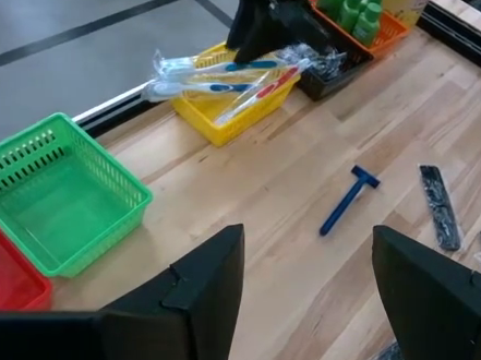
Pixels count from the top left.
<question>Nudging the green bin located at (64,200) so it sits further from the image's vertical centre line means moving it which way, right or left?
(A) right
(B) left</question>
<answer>(B) left</answer>
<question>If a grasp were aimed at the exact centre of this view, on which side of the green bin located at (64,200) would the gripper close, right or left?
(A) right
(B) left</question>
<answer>(A) right</answer>
